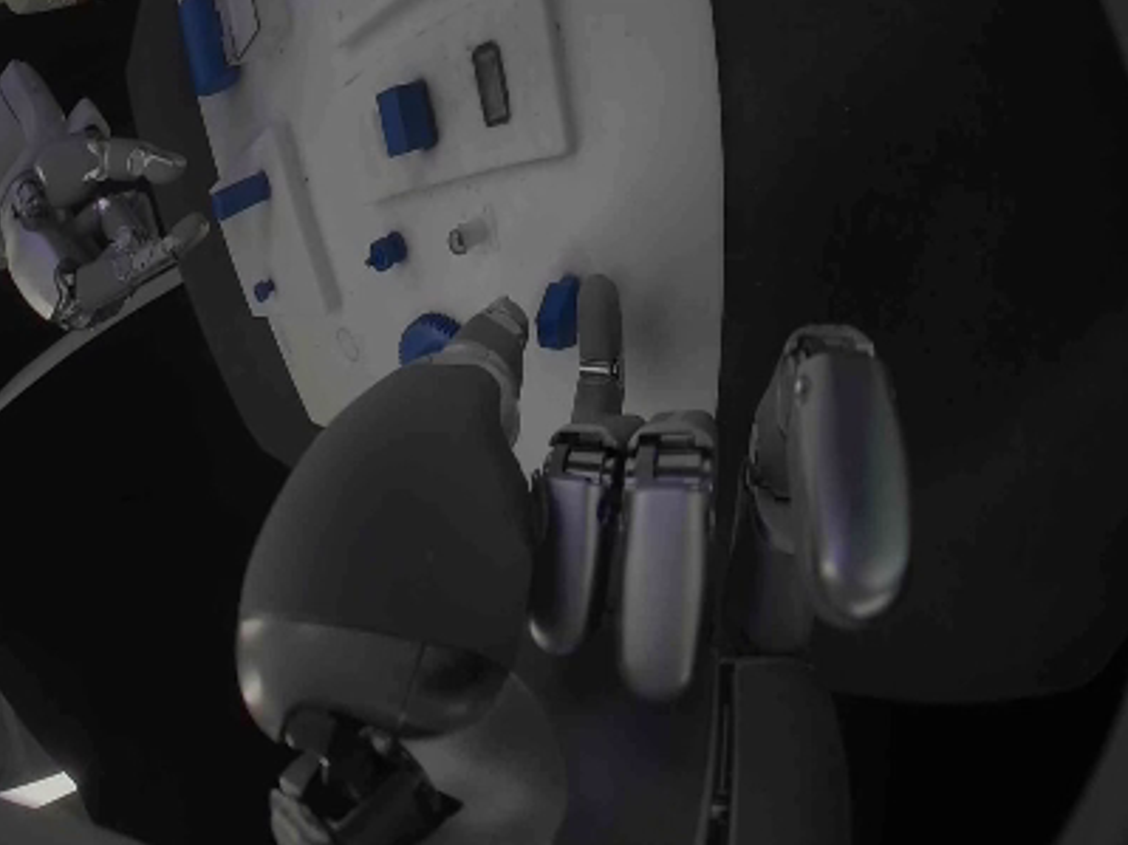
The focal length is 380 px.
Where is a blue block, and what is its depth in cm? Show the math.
Pixel: (405, 108)
Edges: (398, 85), (415, 150)
Size in the image = √((415 − 398)² + (150 − 85)²) = 67 px
Physical size ≈ 2.2 cm
Depth = focal length × physical size / size in the image = 380 × 2.2 / 67 = 12.5 cm
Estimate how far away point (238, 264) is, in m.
0.288
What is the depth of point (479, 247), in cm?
17.2
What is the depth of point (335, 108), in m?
0.165
